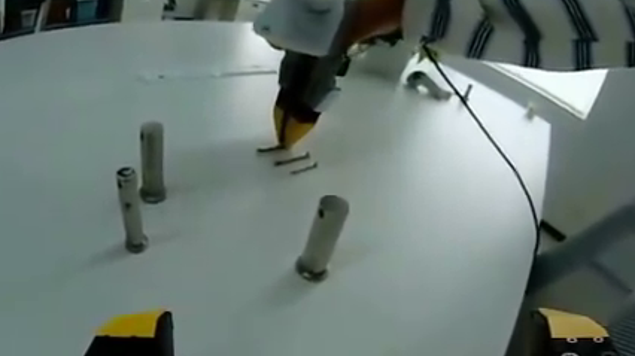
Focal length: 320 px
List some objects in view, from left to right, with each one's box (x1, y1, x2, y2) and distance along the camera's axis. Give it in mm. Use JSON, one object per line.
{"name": "gray metal cylinder", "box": [116, 167, 148, 253], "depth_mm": 156}
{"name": "gray metal cylinder", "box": [140, 122, 167, 204], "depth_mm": 224}
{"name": "gray metal cylinder", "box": [295, 195, 349, 282], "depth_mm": 192}

